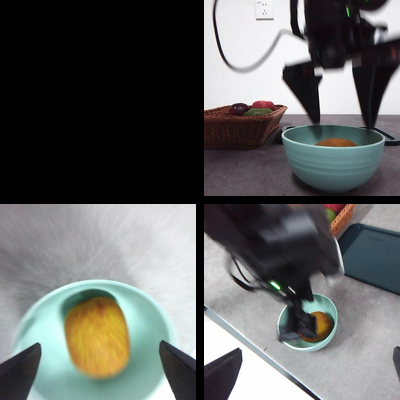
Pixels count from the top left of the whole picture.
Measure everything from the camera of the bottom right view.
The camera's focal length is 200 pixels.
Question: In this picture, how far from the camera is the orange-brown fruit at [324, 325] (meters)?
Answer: 0.389

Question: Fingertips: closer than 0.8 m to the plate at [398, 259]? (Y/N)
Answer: Y

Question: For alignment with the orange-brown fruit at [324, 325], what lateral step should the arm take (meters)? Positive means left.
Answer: -0.013

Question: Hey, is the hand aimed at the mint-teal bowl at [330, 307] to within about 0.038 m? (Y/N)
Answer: N

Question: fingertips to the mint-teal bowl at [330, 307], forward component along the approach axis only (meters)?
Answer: 0.270

